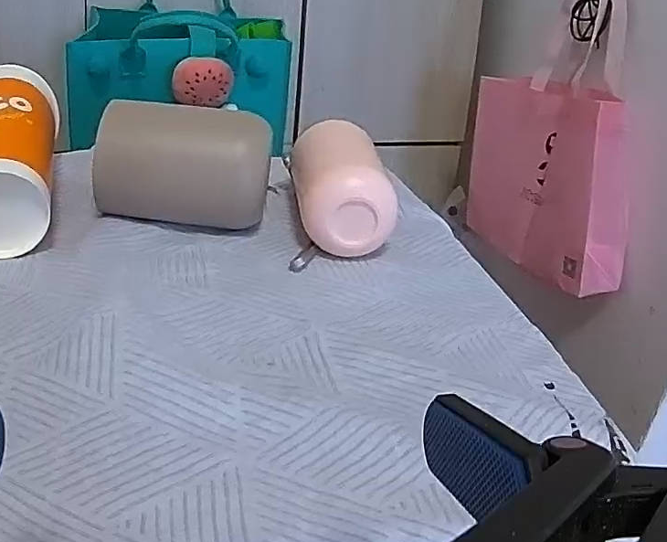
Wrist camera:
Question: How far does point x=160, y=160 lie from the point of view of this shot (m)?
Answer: Estimated at 0.39 meters.

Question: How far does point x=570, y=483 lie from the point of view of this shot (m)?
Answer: Estimated at 0.08 meters.

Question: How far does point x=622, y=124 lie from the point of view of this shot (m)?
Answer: Estimated at 0.81 meters.

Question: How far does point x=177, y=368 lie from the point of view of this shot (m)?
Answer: Estimated at 0.30 meters.

